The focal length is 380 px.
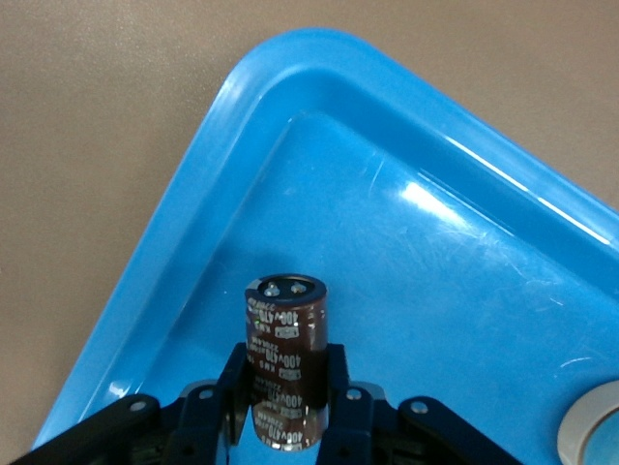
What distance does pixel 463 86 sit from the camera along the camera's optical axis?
0.156 metres

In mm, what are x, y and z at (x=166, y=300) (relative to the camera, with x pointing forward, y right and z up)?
(155, -60, -26)

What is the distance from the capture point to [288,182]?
0.527ft

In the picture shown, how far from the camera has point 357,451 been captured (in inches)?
3.36

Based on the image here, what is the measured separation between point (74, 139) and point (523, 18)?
0.194 meters

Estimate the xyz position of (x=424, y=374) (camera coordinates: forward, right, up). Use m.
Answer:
(0.181, 0.054, -0.067)

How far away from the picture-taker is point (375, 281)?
0.561 feet

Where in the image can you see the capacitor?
[283,358]

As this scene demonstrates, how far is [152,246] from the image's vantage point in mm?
137

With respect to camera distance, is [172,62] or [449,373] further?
[449,373]

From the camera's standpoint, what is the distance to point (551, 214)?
140mm

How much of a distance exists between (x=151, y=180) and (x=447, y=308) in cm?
14.6

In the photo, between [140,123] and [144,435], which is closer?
[144,435]

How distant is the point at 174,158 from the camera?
16.2 centimetres

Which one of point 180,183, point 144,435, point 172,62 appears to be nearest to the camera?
point 144,435

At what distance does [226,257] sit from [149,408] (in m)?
0.072

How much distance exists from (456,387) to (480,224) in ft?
0.267

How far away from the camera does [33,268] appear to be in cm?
17.2
